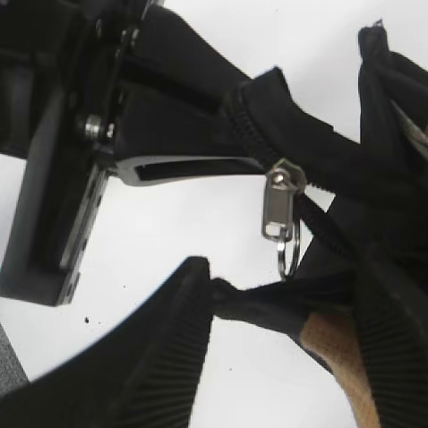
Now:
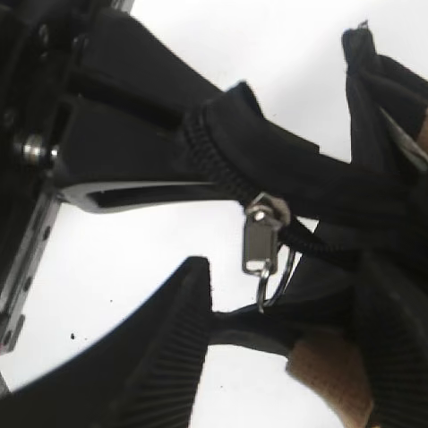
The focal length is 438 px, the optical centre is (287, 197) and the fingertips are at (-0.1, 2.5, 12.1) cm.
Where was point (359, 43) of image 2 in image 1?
[374, 40]
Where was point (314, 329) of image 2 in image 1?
[325, 305]
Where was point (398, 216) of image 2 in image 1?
[408, 199]
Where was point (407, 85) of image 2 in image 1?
[417, 79]
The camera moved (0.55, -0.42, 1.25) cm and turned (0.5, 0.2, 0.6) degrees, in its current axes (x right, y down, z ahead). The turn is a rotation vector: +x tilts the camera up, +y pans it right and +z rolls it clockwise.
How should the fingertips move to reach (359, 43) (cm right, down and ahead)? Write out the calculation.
Same point in image 1: (374, 40)
Lens distortion: small, but the shift is too small to rely on once the turn is undone
Estimated depth: about 13.7 cm
Right of the camera = (x - centre x) * depth / focal length = (359 - 287) * 13.7 / 438 = 2.3 cm
Down from the camera = (y - centre y) * depth / focal length = (43 - 197) * 13.7 / 438 = -4.8 cm
From the fingertips = (right, down, depth) - fingertips = (2.3, -4.8, 13.7) - (-0.1, 2.5, 12.1) = (2.4, -7.3, 1.6) cm
Between the fingers? no
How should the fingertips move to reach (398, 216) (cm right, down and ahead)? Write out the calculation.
Same point in image 1: (408, 199)
Lens distortion: small
Without the rotation = (408, 199) rotated by (-0.5, -0.2, -0.6) degrees = (406, 202)
Shift in y = 202 - 216 = -14 px
Pixels from centre = 202 - 197 = 5 px
Depth = (focal length * move down - pixels from centre * move ahead) / shift = (438 * (-0.42) - 5 * 1.25) / (-14) = (-183.96 - 6.25) / (-14) = -190.21 / (-14) = 13.6 cm
Right of the camera = (x - centre x) * depth / focal length = (398 - 287) * 13.6 / 438 = 3.4 cm
Down from the camera = (y - centre y) * depth / focal length = (216 - 197) * 13.6 / 438 = 0.6 cm
From the fingertips = (right, down, depth) - fingertips = (3.4, 0.6, 13.6) - (-0.1, 2.5, 12.1) = (3.5, -1.9, 1.5) cm
Between the fingers? no
